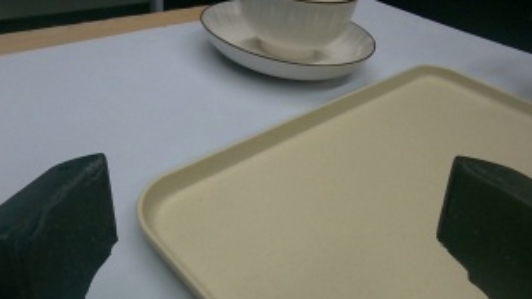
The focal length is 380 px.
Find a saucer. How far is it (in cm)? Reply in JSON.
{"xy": [357, 49], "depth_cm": 39.7}
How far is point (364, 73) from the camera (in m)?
0.402
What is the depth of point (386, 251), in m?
0.212
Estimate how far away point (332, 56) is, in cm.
40.6
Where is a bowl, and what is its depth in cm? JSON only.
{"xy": [298, 11], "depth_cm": 32.3}
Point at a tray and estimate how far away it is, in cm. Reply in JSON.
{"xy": [289, 225], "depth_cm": 21.8}
